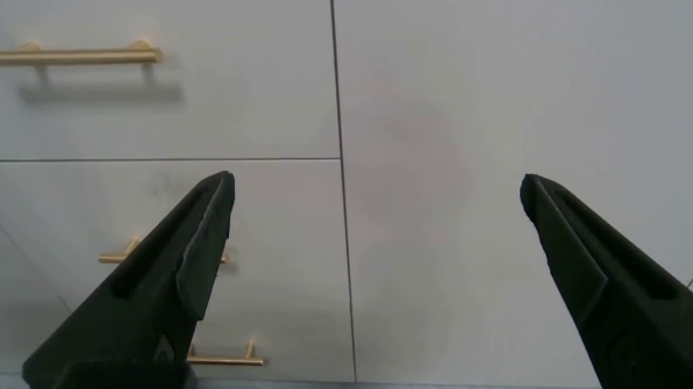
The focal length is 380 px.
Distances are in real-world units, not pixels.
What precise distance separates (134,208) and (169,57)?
0.621 ft

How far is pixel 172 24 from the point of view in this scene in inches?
11.32

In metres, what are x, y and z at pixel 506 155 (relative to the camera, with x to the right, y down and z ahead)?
(0.153, -0.038, 0.360)

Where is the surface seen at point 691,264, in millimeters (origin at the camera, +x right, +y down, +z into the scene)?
(447, 91, 480)

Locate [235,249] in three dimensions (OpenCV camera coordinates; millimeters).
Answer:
(-132, 65, 453)

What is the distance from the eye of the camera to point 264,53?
30.0 cm

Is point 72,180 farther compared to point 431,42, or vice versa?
point 72,180

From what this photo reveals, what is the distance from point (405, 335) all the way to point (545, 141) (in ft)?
1.194

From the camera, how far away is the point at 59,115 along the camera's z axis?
0.342 m

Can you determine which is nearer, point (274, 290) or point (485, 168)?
point (485, 168)

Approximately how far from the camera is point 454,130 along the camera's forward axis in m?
0.342

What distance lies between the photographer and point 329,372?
26.06 inches

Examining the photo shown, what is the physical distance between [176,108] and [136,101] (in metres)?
0.034

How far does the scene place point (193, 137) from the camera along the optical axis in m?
0.353

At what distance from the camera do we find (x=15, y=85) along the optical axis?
0.324 metres

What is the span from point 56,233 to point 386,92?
419 mm

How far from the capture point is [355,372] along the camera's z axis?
2.185ft

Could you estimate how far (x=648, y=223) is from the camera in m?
0.426

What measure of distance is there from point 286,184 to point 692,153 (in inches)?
15.77

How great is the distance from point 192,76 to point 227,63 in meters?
0.033
